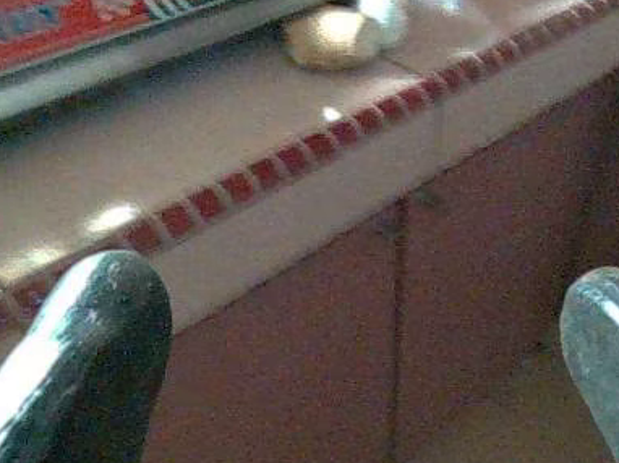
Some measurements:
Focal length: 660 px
[request] Estimate depth: the spot at column 4, row 55. Use a full sentence.
[reply] The distance from the camera to the spot at column 4, row 55 is 353 mm.
[request] Does the spot at column 240, row 162 fall at a range of less than 780 mm from the camera?
[reply] Yes
[request] Length of the straight line joining the spot at column 456, row 115 and the spot at column 85, row 303? Use a full sentence.
[reply] The 3D distance between the spot at column 456, row 115 and the spot at column 85, row 303 comes to 401 mm.
[request] Depth to the spot at column 132, row 332, please. Use a full sentence.
[reply] The distance between the camera and the spot at column 132, row 332 comes out to 84 mm.
[request] What is the distance between the camera and the spot at column 85, row 303? Use a full sentence.
[reply] Judging by eye, the spot at column 85, row 303 is 80 mm from the camera.
